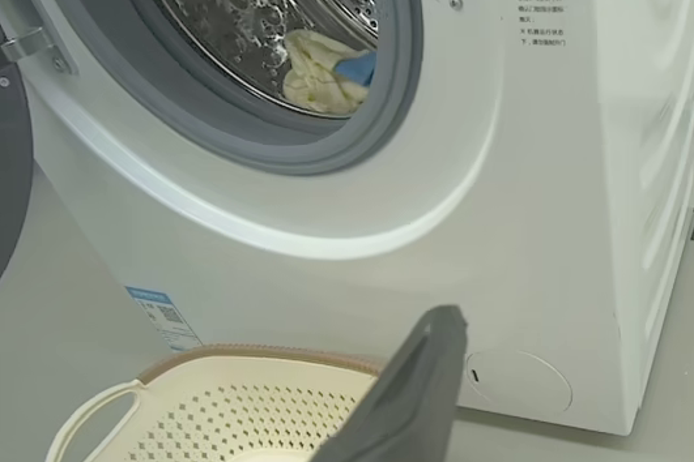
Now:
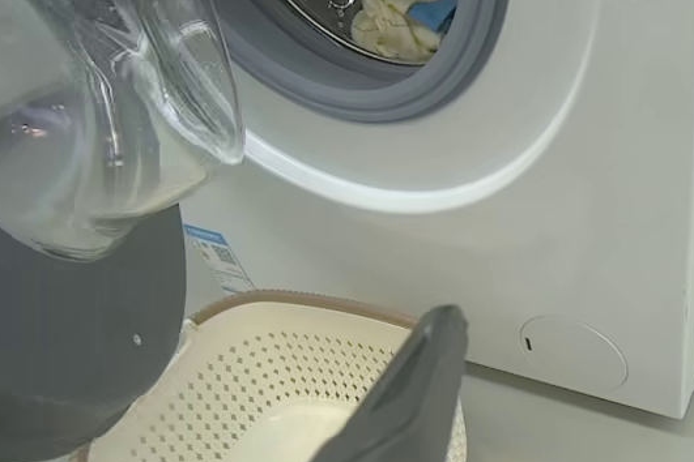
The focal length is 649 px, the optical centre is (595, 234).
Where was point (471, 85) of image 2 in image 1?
[396, 134]
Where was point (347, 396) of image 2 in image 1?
[301, 444]
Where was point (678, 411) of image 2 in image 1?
[625, 429]
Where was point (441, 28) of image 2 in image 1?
[367, 82]
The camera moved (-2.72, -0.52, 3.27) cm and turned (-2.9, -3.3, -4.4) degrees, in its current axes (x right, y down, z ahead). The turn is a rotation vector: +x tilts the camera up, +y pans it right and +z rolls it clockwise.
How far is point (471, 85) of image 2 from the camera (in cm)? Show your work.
Match in image 1: (396, 134)
Lens distortion: small
Corrected for the turn = (396, 134) rotated by (2.9, 3.3, 4.4) degrees = (444, 88)
Shift in x = 444 − 471 = -27 px
Pixels from centre = 444 − 595 = -151 px
Depth = (focal length × move right − pixels from centre × move ahead) / shift = (649 × (-2.72) − (-151) × 3.27) / (-27) = (-1765.28 − (-493.77)) / (-27) = -1271.51 / (-27) = 47.1 cm
